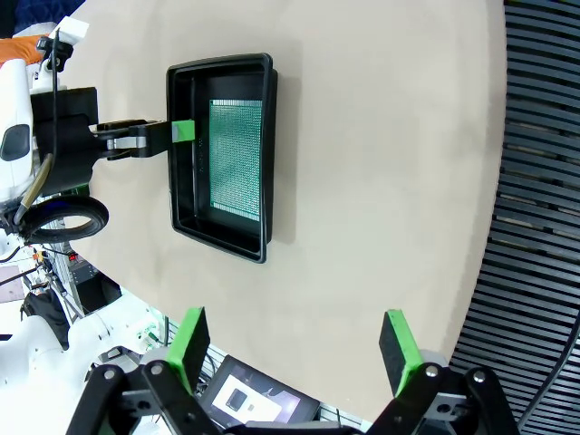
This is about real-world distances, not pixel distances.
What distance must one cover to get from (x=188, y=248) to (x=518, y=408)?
42.0 cm

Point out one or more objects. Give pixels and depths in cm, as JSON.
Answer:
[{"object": "tray", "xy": [218, 239], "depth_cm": 32.9}]

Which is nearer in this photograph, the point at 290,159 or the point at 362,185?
the point at 362,185

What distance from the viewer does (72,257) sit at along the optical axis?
1.696 m

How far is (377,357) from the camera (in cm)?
29.5

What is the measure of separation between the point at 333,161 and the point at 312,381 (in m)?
0.260

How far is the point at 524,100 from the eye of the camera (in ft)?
0.506

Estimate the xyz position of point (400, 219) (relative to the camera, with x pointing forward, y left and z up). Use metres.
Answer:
(0.246, -0.087, 0.004)

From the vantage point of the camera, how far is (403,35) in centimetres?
19.9

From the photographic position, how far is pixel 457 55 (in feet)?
0.601

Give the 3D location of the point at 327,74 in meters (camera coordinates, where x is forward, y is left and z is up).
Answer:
(0.243, -0.031, 0.122)

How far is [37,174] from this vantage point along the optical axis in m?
0.188

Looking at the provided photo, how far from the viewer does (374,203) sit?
25.4 cm

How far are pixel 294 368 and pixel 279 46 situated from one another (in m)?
0.352

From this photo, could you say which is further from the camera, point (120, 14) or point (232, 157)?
point (120, 14)

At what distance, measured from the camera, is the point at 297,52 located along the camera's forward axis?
0.821 feet

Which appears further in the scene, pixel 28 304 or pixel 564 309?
pixel 28 304

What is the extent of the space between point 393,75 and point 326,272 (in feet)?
0.600
